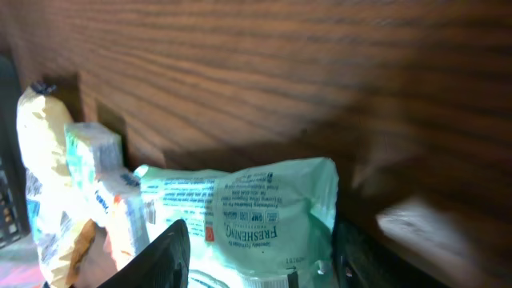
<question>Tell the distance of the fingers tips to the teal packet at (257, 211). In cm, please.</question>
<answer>1.1</answer>
